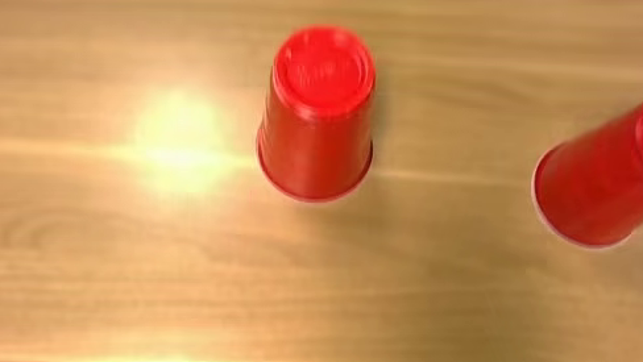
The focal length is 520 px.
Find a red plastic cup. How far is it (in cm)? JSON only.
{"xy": [312, 140], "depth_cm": 32.5}
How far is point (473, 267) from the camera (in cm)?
40.5
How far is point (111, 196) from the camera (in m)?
0.396
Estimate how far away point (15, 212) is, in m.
0.388
